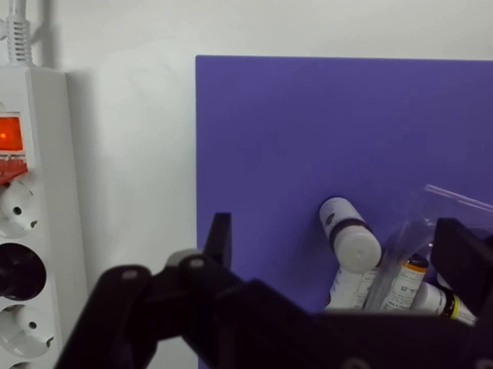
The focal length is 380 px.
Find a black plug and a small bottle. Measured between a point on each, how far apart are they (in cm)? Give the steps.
Black plug: at (14, 280), depth ≈ 22.8 cm
Small bottle: at (352, 239), depth ≈ 19.1 cm
Offset in the image plane ≈ 19.8 cm
Depth offset = 22.8 - 19.1 = 3.7 cm
Straight-line distance = √(offset in the image plane² + depth offset²) = √(19.8² + 3.7²) = 20.1 cm
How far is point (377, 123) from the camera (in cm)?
25.3
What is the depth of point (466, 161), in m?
0.26
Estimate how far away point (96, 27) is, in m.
0.25
